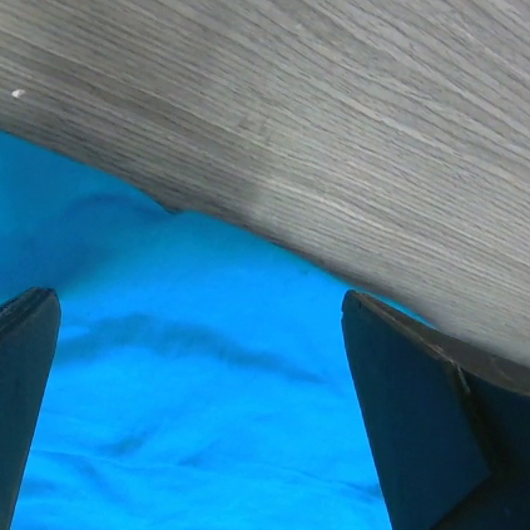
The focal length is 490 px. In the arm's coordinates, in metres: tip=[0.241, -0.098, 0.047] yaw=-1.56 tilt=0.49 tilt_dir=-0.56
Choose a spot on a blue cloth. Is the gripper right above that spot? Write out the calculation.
Blue cloth: at (199, 415)
Spot straight below the gripper: (175, 251)
Offset right in the image ≈ 0.009 m
Offset up in the image ≈ -0.087 m
Image right, in the arm's axes = (cos(yaw), sin(yaw)) = (cos(-1.56), sin(-1.56)) = (0.011, -1.000)
Image up, in the arm's axes = (-sin(yaw), cos(yaw)) = (1.000, 0.011)
Move = offset right × image right + offset up × image up = 0.009 × (0.011, -1.000) + (-0.087) × (1.000, 0.011) = (-0.087, -0.010) m
Target = tip + move = (0.241, -0.098) + (-0.087, -0.010) = (0.154, -0.108) m
Length of the move = √((-0.087)² + (-0.010)²) = 0.088 m
Lined up (within 0.02 m)? 0.088 ≥ 0.02, so no
